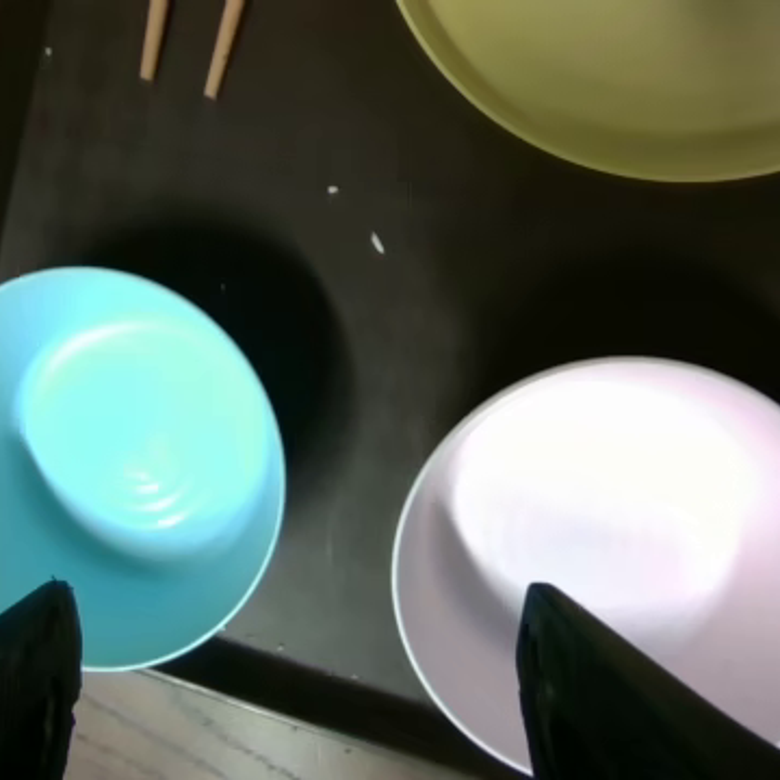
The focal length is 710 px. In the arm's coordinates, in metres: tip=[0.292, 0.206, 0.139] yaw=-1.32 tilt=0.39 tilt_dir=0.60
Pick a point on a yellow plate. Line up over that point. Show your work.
Yellow plate: pixel (670, 89)
Where the gripper would land: (353, 465)
Error right in the image: about 0.094 m
Error up in the image: about 0.118 m
Image right, in the arm's axes = (cos(yaw), sin(yaw)) = (cos(-1.32), sin(-1.32)) = (0.248, -0.969)
Image up, in the arm's axes = (-sin(yaw), cos(yaw)) = (0.969, 0.248)
Move = error right * image right + error up * image up = 0.094 * (0.248, -0.969) + 0.118 * (0.969, 0.248) = (0.138, -0.062) m
Target = tip + move = (0.292, 0.206) + (0.138, -0.062) = (0.430, 0.144) m
Length of the move = sqrt(0.138^2 + (-0.062)^2) = 0.151 m
Lined up to begin with (within 0.02 m)? 0.151 >= 0.02, so no
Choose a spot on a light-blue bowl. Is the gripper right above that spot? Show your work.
Light-blue bowl: pixel (92, 477)
Where the gripper would land: (353, 465)
Error right in the image: about -0.094 m
Error up in the image: about -0.007 m
Image right, in the arm's axes = (cos(yaw), sin(yaw)) = (cos(-1.32), sin(-1.32)) = (0.248, -0.969)
Image up, in the arm's axes = (-sin(yaw), cos(yaw)) = (0.969, 0.248)
Move = error right * image right + error up * image up = -0.094 * (0.248, -0.969) + (-0.007) * (0.969, 0.248) = (-0.030, 0.089) m
Target = tip + move = (0.292, 0.206) + (-0.030, 0.089) = (0.262, 0.295) m
Length of the move = sqrt((-0.030)^2 + 0.089^2) = 0.094 m
Lined up (within 0.02 m)? 0.094 >= 0.02, so no
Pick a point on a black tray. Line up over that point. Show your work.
Black tray: pixel (553, 263)
Where the gripper would land: (353, 465)
Error right in the image: about 0.063 m
Error up in the image: about 0.068 m
Image right, in the arm's axes = (cos(yaw), sin(yaw)) = (cos(-1.32), sin(-1.32)) = (0.248, -0.969)
Image up, in the arm's axes = (-sin(yaw), cos(yaw)) = (0.969, 0.248)
Move = error right * image right + error up * image up = 0.063 * (0.248, -0.969) + 0.068 * (0.969, 0.248) = (0.082, -0.044) m
Target = tip + move = (0.292, 0.206) + (0.082, -0.044) = (0.374, 0.162) m
Length of the move = sqrt(0.082^2 + (-0.044)^2) = 0.093 m
Lined up to begin with (within 0.02 m)? 0.093 >= 0.02, so no
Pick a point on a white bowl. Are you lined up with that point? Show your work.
White bowl: pixel (631, 486)
Where the gripper would land: (353, 465)
Error right in the image: about 0.089 m
Error up in the image: about -0.003 m
Image right, in the arm's axes = (cos(yaw), sin(yaw)) = (cos(-1.32), sin(-1.32)) = (0.248, -0.969)
Image up, in the arm's axes = (-sin(yaw), cos(yaw)) = (0.969, 0.248)
Move = error right * image right + error up * image up = 0.089 * (0.248, -0.969) + (-0.003) * (0.969, 0.248) = (0.019, -0.087) m
Target = tip + move = (0.292, 0.206) + (0.019, -0.087) = (0.311, 0.119) m
Length of the move = sqrt(0.019^2 + (-0.087)^2) = 0.089 m
Lined up (within 0.02 m)? 0.089 >= 0.02, so no
